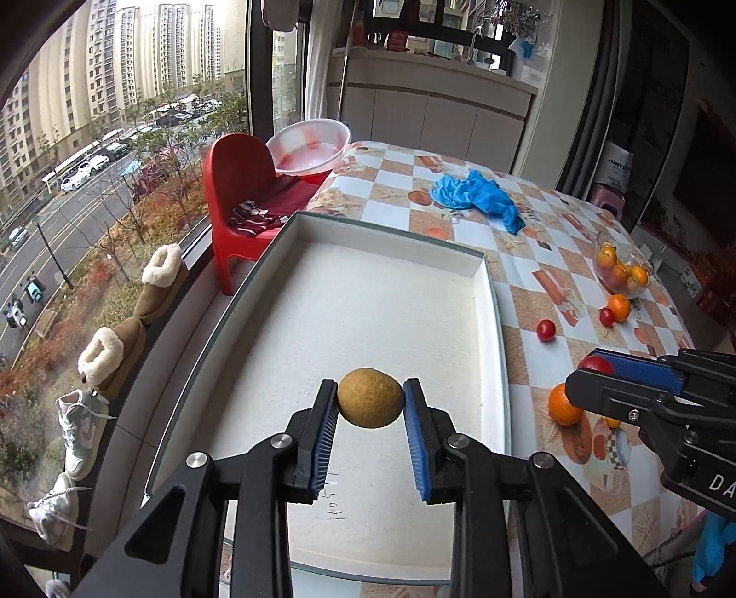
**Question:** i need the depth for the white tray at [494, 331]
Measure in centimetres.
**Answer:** approximately 22.0 cm

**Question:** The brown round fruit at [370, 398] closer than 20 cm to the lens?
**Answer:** yes

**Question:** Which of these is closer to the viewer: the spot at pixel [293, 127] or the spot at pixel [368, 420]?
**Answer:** the spot at pixel [368, 420]

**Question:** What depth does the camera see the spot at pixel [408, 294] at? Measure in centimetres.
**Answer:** approximately 26.9 cm

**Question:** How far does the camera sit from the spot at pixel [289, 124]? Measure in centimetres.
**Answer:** approximately 132.2 cm

